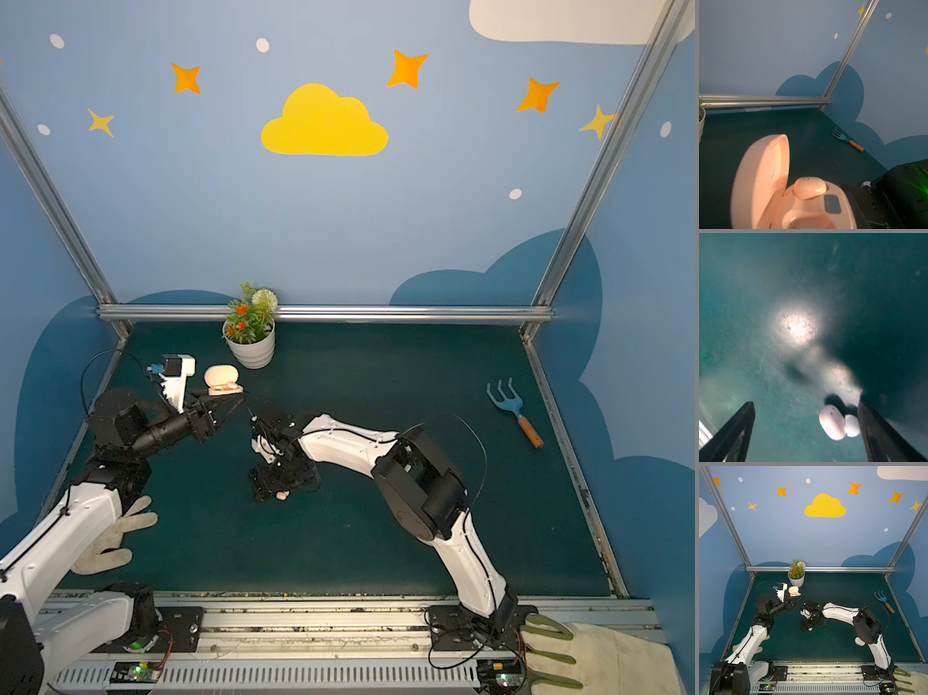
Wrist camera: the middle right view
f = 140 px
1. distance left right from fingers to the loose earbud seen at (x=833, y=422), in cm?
right by 2.0
